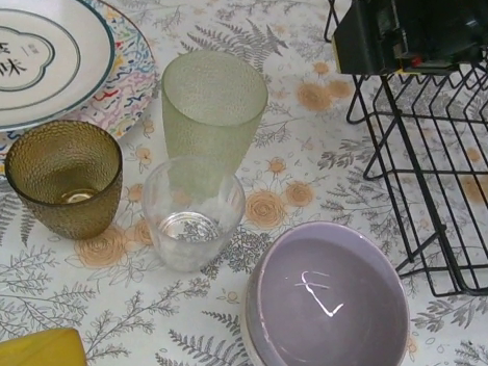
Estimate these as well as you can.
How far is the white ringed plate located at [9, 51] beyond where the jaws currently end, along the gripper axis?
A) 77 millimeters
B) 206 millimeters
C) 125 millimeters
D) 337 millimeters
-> D)
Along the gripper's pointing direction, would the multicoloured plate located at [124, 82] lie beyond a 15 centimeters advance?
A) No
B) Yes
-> B)
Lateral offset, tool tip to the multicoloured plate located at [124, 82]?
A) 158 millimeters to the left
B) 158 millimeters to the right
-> A)
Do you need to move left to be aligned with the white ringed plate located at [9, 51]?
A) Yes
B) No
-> A)
